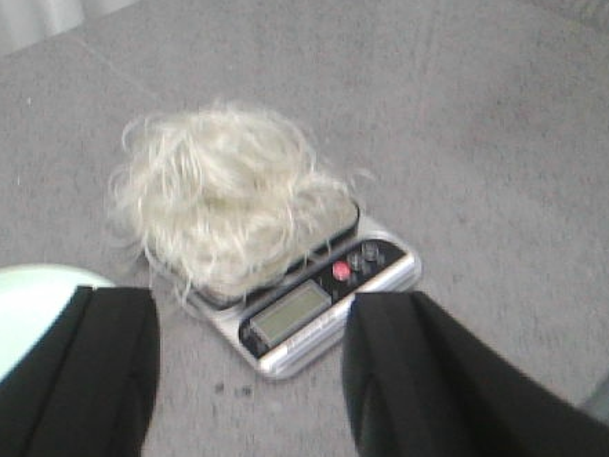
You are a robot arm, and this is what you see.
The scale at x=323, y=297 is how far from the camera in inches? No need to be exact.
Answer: 18 inches.
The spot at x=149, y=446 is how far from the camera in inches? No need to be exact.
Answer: 16 inches.
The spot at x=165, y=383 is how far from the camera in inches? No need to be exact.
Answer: 18 inches.
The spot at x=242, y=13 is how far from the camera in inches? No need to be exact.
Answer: 31 inches.
